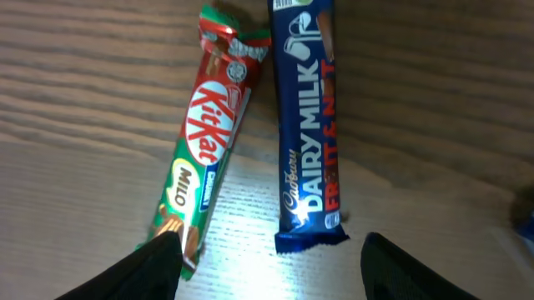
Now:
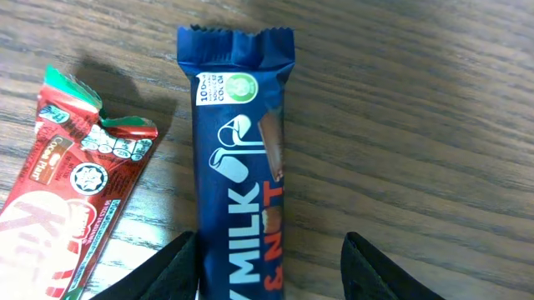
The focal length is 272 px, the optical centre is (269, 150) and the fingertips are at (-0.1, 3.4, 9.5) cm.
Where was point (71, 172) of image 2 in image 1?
[226, 68]
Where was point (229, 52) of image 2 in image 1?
out of view
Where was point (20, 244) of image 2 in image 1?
[204, 113]
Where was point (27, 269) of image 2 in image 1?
[210, 128]
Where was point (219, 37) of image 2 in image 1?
out of view
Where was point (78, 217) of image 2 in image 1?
[232, 96]
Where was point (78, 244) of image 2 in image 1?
[233, 114]
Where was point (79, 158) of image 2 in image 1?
[229, 60]
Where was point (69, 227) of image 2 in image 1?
[228, 102]
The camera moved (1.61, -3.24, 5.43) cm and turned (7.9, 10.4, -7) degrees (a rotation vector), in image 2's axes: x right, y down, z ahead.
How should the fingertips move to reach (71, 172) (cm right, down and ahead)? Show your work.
In image 1: (226, 68)
Lens distortion: small
Without the rotation = (226, 68) rotated by (-7.9, -10.4, 7) degrees = (184, 97)
Shift in x = 184 - 71 = 113 px
Pixels from centre = 184 - 269 = -85 px
Depth = (focal length · move right - pixels from centre · move ahead) / shift = (272 · 1.61 - (-85) · 5.43) / 113 = (437.92 - (-461.55)) / 113 = 899.47 / 113 = 8.0 cm
Right of the camera = (x - centre x) · depth / focal length = (71 - 269) · 8.0 / 272 = -5.8 cm
Down from the camera = (y - centre y) · depth / focal length = (172 - 150) · 8.0 / 272 = 0.6 cm
Offset = (right, down, depth) - fingertips = (-5.8, 0.6, 8.0) - (-0.1, 3.4, 9.5) = (-5.7, -2.8, -1.5) cm
Between the fingers? no
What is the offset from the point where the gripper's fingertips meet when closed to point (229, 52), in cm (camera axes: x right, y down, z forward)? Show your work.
In image 1: out of view, so can't triangulate
Depth ≈ 8.4 cm
Right of the camera = (x - centre x) · depth / focal length = (229 - 269) · 8.4 / 272 = -1.2 cm
Down from the camera = (y - centre y) · depth / focal length = (52 - 150) · 8.4 / 272 = -3.0 cm
Offset = (right, down, depth) - fingertips = (-1.2, -3.0, 8.4) - (-0.1, 3.4, 9.5) = (-1.1, -6.4, -1.1) cm
Between the fingers? no
